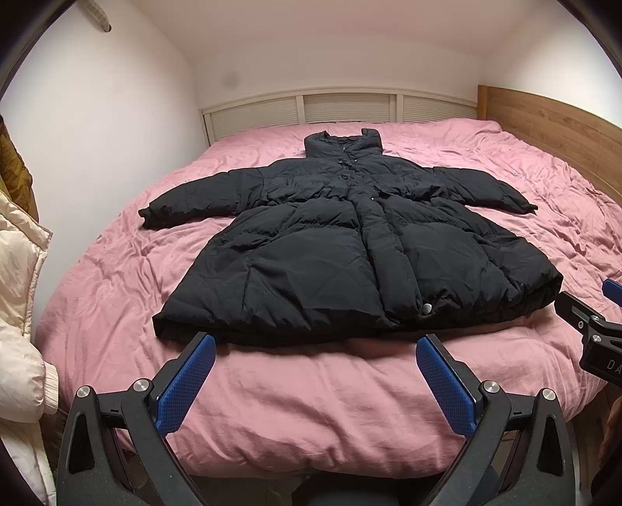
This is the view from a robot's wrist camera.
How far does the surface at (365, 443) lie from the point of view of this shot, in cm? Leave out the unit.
17.8
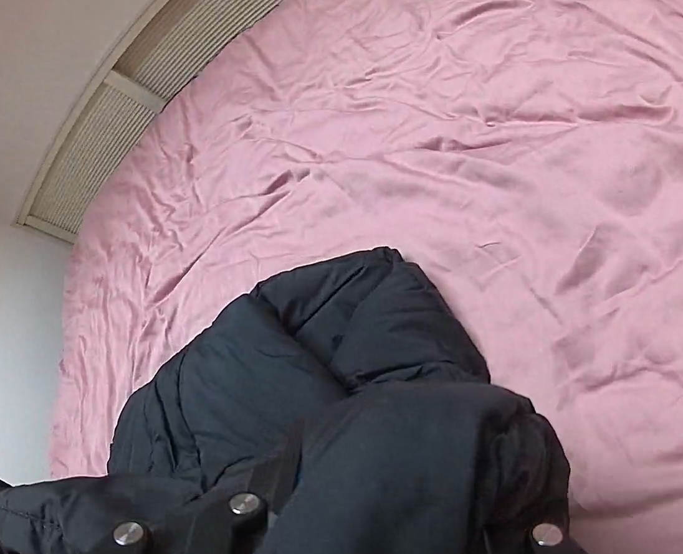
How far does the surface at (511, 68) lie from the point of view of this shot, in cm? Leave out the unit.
37.7
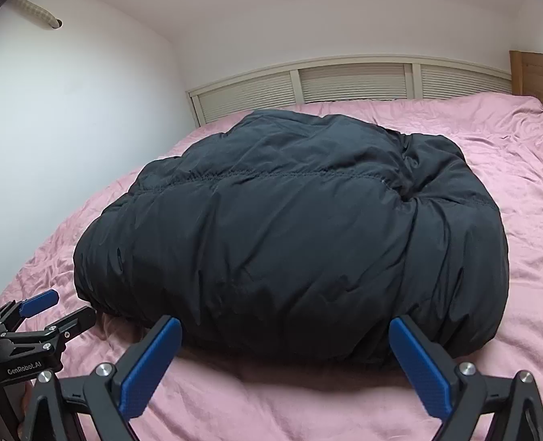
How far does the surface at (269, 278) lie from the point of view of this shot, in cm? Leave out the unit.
16.2
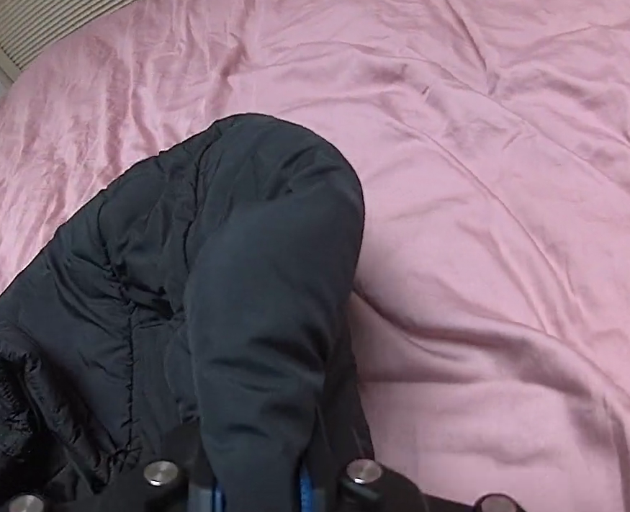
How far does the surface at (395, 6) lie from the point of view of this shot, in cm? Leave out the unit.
37.6
